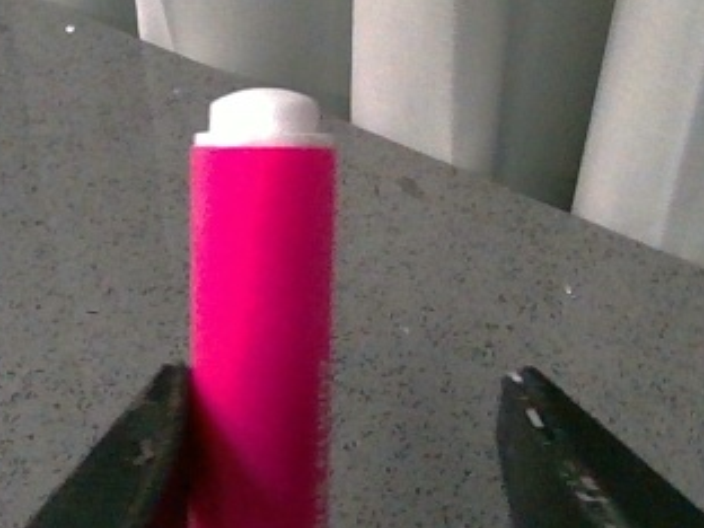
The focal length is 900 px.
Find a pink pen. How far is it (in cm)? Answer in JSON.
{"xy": [262, 168], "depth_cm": 8.9}
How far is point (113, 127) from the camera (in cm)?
44.3
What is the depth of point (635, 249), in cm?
35.5
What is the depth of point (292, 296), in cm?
9.0
